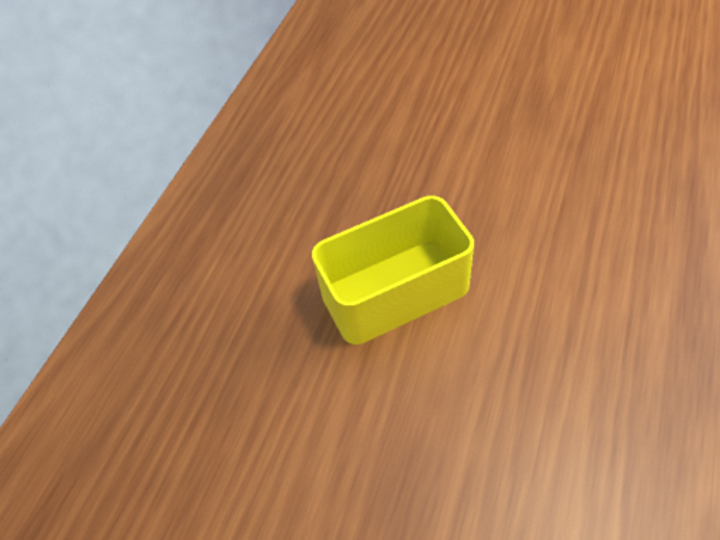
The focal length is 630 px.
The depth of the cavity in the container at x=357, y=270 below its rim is 1.4 in.
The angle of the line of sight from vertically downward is 35°.
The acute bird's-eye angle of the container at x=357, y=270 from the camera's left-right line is 26°.
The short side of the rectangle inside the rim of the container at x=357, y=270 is 1.5 in.
